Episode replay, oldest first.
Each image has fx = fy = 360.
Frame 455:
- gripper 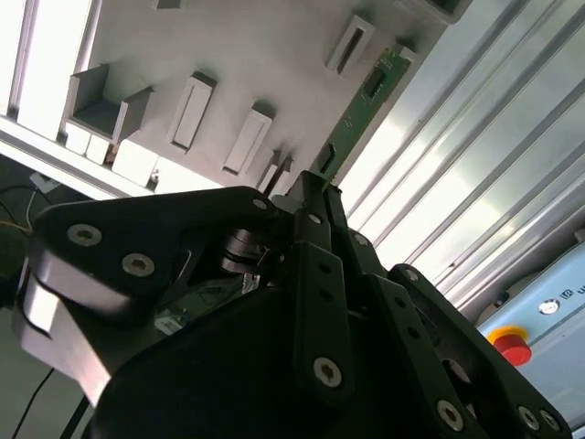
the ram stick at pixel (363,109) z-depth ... 15.1 cm
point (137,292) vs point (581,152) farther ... point (581,152)
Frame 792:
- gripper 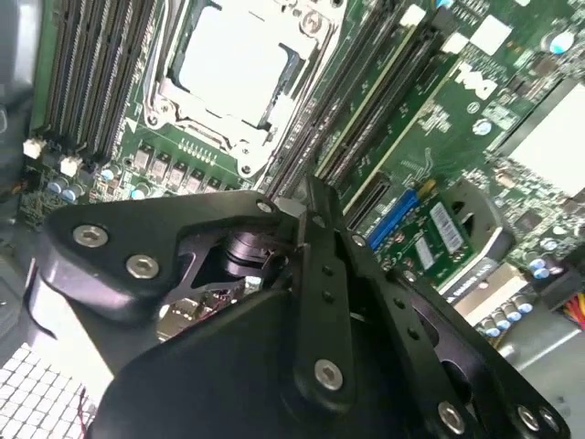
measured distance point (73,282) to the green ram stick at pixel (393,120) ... 15.0 cm
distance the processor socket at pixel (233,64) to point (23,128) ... 12.9 cm
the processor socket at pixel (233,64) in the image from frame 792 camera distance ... 16.8 cm
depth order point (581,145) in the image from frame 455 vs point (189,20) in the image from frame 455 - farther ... point (581,145) in the image from frame 455
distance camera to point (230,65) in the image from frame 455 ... 25.3 cm
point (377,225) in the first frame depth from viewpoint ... 32.7 cm
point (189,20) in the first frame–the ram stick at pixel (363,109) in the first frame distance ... 15.7 cm
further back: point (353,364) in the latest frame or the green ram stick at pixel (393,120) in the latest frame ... the green ram stick at pixel (393,120) in the latest frame
